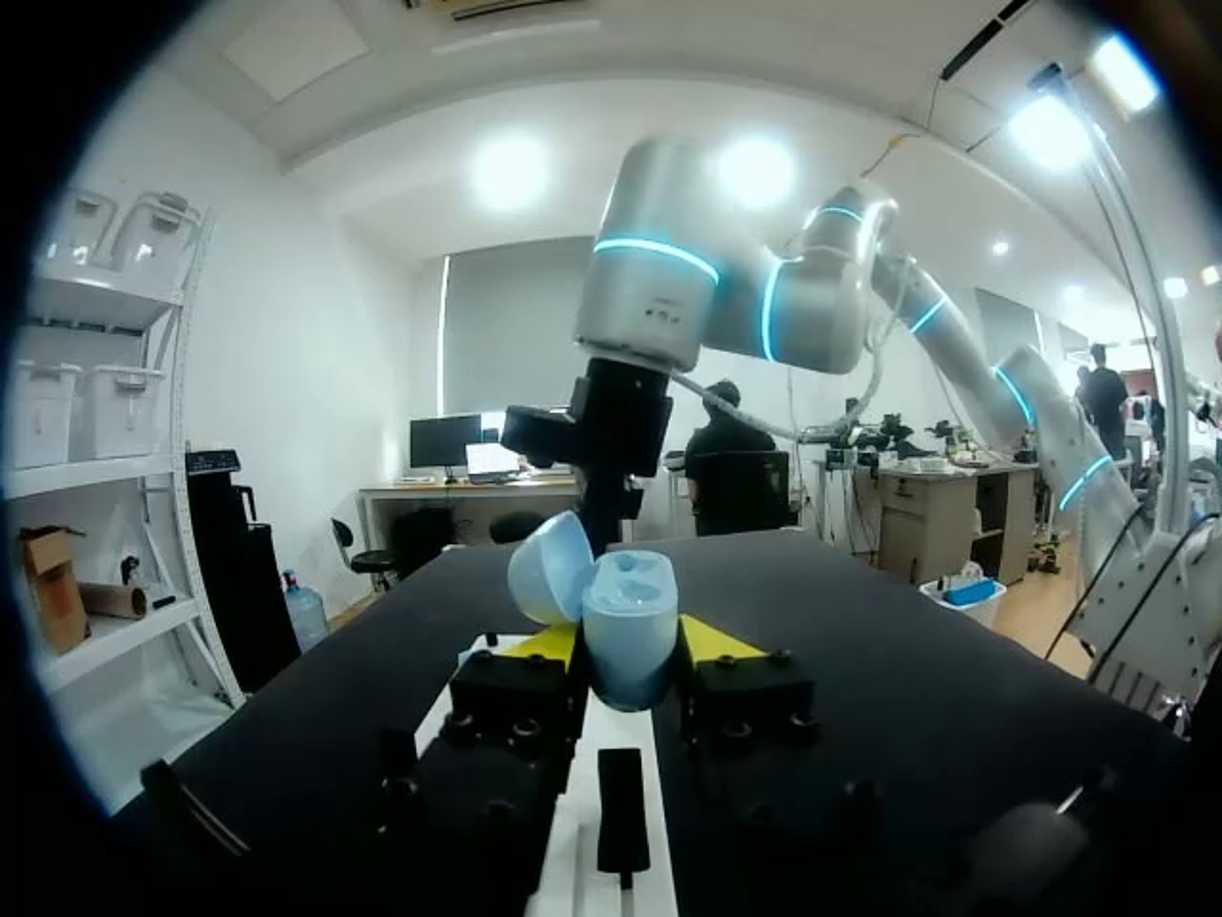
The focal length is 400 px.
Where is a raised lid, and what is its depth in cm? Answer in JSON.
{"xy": [548, 568], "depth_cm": 10.8}
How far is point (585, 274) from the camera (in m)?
2.67
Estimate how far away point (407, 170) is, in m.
1.52
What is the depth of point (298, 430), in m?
1.59
